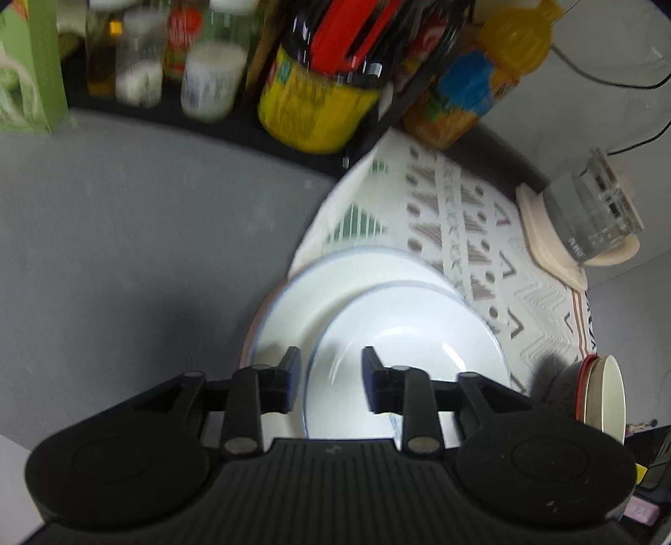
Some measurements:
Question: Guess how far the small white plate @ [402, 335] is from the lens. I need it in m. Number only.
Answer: 0.198

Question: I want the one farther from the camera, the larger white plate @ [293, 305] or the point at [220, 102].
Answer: point at [220, 102]

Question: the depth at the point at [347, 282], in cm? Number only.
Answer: 19.5

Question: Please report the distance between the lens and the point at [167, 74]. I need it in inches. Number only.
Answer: 8.7

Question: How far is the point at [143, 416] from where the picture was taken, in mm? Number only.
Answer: 62

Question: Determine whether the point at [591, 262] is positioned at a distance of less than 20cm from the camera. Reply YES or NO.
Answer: NO

